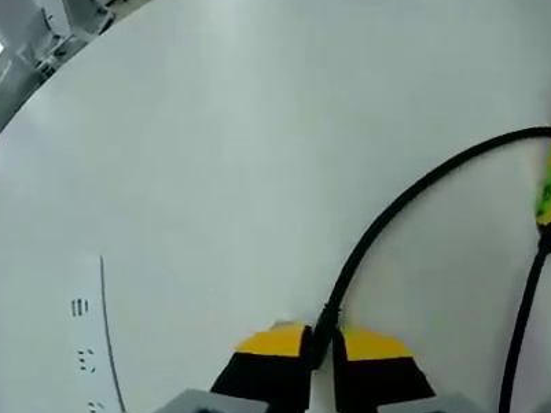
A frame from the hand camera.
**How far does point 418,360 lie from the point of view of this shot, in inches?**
Roughly 4.4 inches.

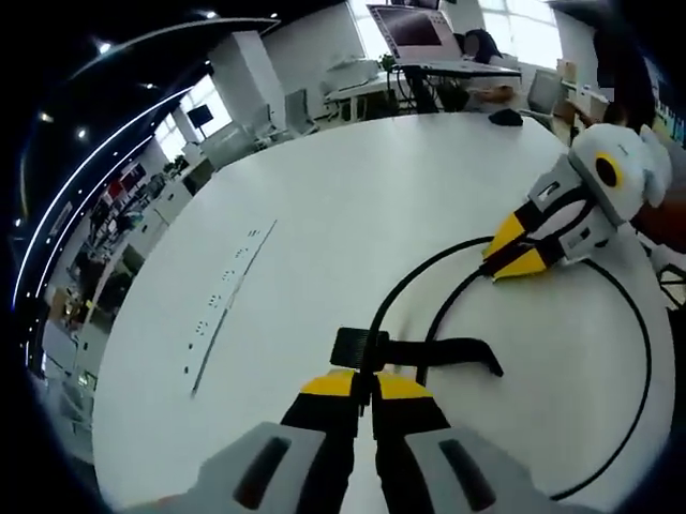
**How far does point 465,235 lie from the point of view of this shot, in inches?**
Roughly 8.8 inches.

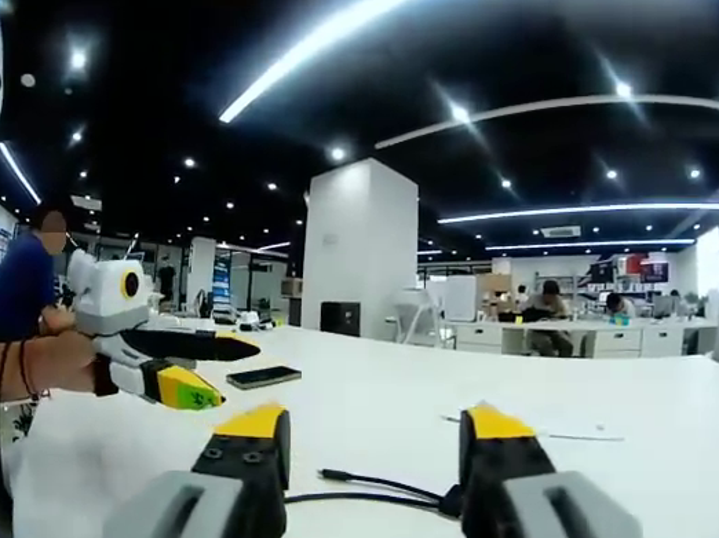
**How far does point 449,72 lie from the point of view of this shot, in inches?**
Roughly 75.1 inches.

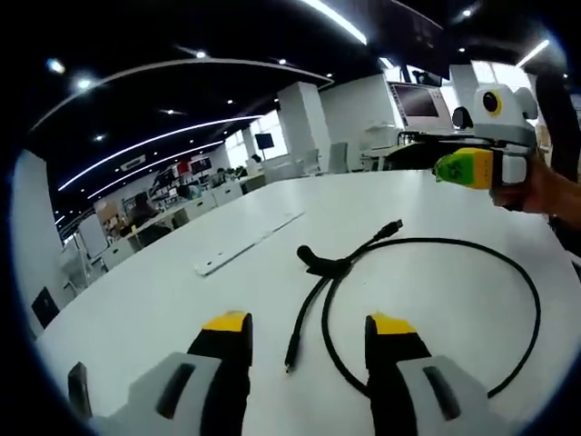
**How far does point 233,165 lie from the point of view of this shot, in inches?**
Roughly 223.1 inches.

